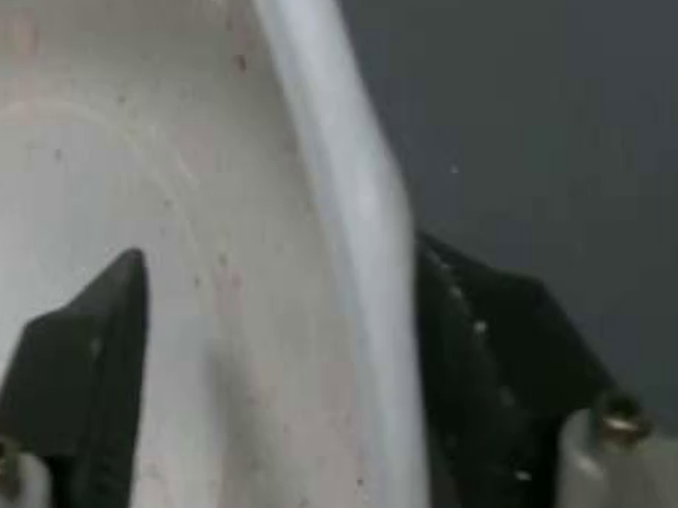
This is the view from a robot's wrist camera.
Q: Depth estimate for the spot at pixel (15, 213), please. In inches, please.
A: 6.8 in.
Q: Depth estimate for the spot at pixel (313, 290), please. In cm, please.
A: 16.1 cm.
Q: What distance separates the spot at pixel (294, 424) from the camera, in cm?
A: 16.4 cm.
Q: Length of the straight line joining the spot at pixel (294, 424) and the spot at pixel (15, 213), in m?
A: 0.081 m.
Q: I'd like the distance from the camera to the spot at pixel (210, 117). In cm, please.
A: 16.5 cm.
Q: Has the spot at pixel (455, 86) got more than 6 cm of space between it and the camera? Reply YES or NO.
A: YES.
